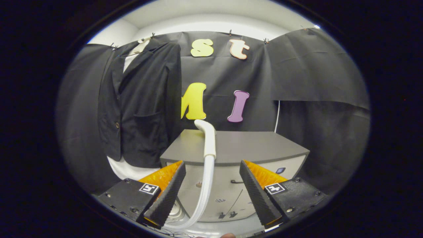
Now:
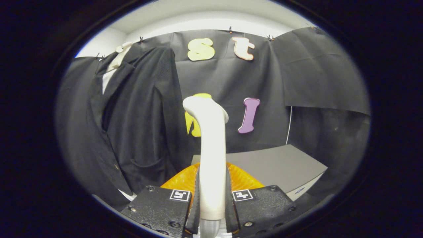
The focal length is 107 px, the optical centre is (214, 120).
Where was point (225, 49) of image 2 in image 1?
[222, 49]
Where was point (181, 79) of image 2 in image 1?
[183, 70]
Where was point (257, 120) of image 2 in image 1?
[246, 112]
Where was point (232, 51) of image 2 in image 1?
[229, 50]
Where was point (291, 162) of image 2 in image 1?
[270, 142]
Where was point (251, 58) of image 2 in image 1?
[244, 57]
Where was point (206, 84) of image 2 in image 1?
[203, 76]
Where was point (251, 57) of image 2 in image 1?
[244, 56]
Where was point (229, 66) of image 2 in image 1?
[224, 63]
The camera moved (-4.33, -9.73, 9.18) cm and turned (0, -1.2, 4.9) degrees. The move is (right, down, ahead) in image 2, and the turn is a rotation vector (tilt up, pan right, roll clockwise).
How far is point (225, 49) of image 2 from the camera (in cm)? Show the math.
Match in image 1: (222, 49)
Lens distortion: too large to triangulate
Depth ≈ 51.4 cm
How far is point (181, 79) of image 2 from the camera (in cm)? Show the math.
Match in image 1: (183, 70)
Lens distortion: too large to triangulate
Depth ≈ 56.1 cm
